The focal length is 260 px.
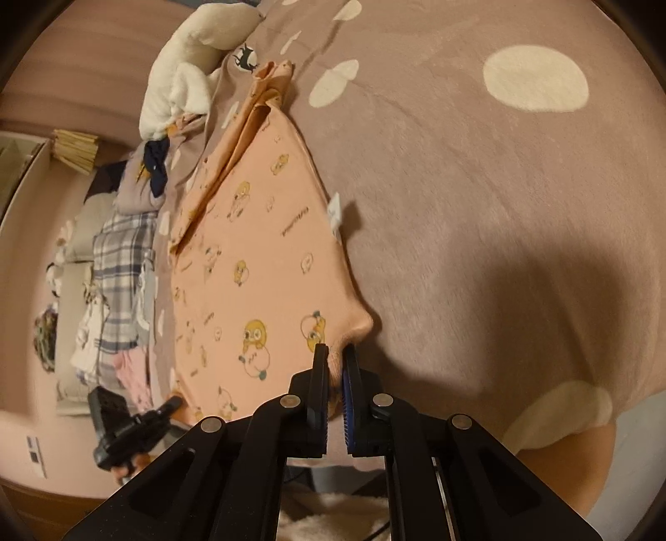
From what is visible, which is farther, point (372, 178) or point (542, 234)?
point (372, 178)

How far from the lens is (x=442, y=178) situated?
10.4cm

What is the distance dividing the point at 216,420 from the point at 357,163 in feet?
0.48

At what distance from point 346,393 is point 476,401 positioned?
0.169ft

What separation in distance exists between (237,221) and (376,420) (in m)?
0.23

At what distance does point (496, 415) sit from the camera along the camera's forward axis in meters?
0.07

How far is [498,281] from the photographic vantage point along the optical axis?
83 mm

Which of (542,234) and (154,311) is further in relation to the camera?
(154,311)

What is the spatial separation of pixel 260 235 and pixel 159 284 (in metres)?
0.51

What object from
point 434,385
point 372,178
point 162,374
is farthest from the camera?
point 162,374

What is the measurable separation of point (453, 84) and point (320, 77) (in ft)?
0.52

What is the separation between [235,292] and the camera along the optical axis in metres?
0.22

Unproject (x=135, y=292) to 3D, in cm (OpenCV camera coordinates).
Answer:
(-66.4, 2.1, 68.3)

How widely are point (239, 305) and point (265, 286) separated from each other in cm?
3.9

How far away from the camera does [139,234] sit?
761mm

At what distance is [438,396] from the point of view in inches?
3.61

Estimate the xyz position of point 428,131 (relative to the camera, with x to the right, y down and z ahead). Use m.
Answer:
(0.052, -0.082, 0.111)

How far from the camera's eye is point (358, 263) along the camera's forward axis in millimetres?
131

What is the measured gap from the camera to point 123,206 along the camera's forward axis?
75.3cm

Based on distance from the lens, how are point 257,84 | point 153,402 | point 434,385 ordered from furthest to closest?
point 153,402, point 257,84, point 434,385

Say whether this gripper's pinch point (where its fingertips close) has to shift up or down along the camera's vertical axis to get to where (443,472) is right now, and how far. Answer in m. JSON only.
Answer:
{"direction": "down", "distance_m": 0.020}

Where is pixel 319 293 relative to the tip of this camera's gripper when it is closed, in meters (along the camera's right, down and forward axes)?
(-0.008, -0.032, 0.015)

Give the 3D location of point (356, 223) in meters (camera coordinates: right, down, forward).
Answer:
(0.013, -0.034, 0.135)

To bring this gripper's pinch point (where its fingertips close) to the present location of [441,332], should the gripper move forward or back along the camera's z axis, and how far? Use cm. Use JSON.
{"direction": "back", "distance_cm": 3.3}

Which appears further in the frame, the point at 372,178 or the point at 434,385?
the point at 372,178

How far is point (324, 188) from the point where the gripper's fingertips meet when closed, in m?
0.10

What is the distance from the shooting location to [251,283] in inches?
7.87
